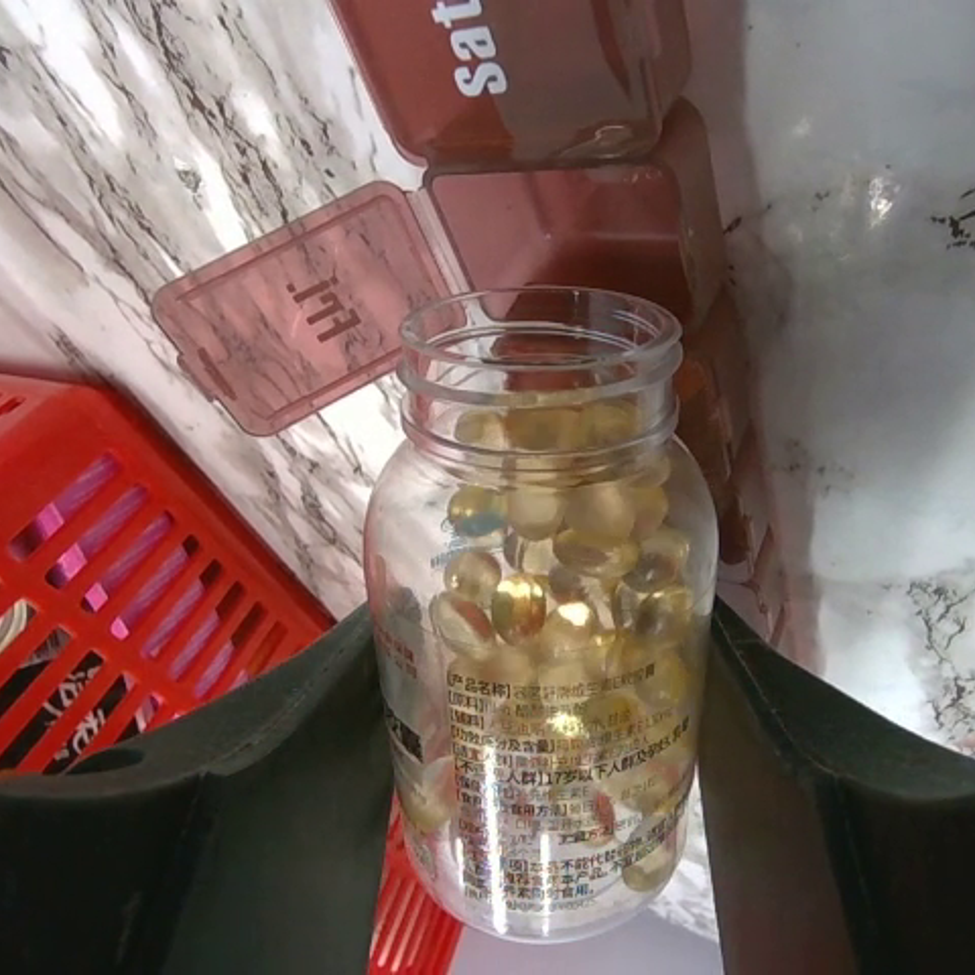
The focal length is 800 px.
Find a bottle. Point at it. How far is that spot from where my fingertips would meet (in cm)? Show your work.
Where the fingertips would meet: pixel (552, 597), depth ≈ 14.9 cm
Bottle: pixel (539, 833), depth ≈ 11.1 cm
Ahead = object depth - fingertip depth = 11.1 - 14.9 = -3.8 cm
Right of the fingertips ≈ 0.0 cm
Down from the fingertips ≈ 2.9 cm
Distance = √(ahead² + right² + down²) = √((-3.8)² + 0.0² + 2.9²) = 4.8 cm
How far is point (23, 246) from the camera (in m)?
0.215
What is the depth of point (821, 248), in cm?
11.6
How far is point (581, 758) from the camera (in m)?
0.106
